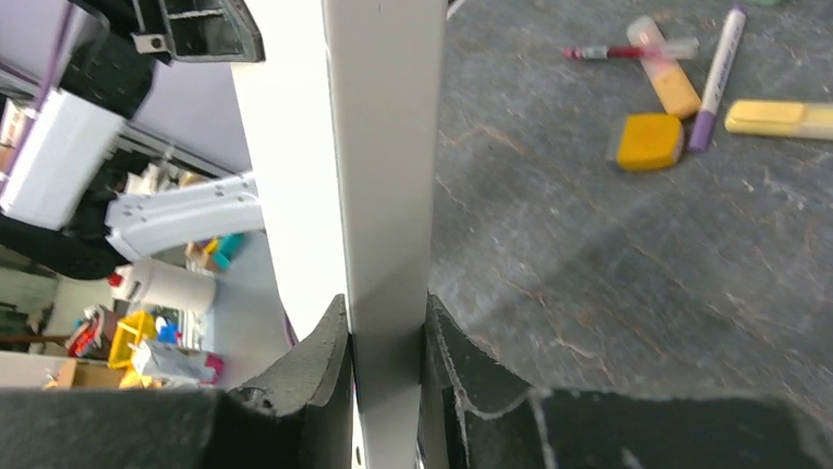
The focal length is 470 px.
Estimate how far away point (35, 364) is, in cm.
298.3
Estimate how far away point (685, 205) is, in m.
0.36
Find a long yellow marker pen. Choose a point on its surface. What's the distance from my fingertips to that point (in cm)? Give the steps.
Where the fingertips would meet: pixel (390, 302), depth ≈ 15.0 cm
Long yellow marker pen: pixel (823, 121), depth ≈ 30.5 cm
Ahead = object depth - fingertip depth = 30.5 - 15.0 = 15.5 cm
Right of the fingertips ≈ 28.1 cm
Down from the fingertips ≈ -10.0 cm
Distance = √(ahead² + right² + down²) = √(15.5² + 28.1² + (-10.0)²) = 33.6 cm
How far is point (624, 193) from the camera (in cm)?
40.1
